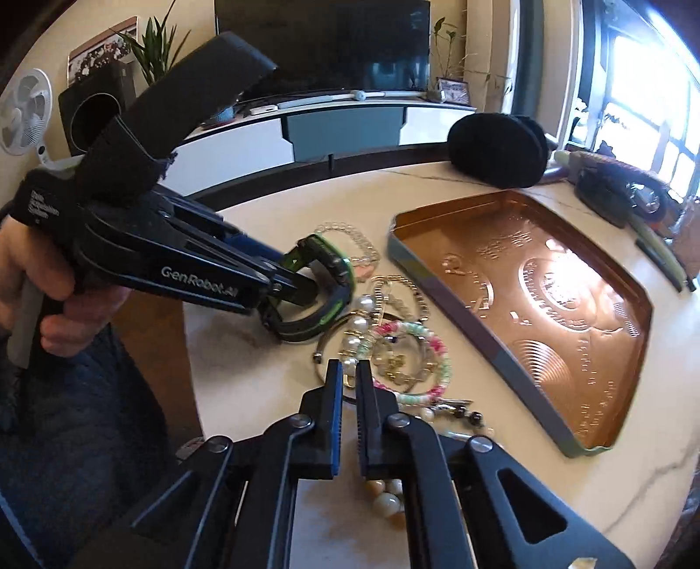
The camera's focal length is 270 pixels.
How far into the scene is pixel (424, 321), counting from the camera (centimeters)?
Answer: 17.6
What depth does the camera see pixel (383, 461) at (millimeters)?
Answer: 63
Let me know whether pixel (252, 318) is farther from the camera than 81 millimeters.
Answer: Yes.
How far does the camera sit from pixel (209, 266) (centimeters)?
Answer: 8.8
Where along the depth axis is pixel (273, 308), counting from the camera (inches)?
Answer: 6.4
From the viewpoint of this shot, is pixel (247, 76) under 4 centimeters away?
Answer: No.
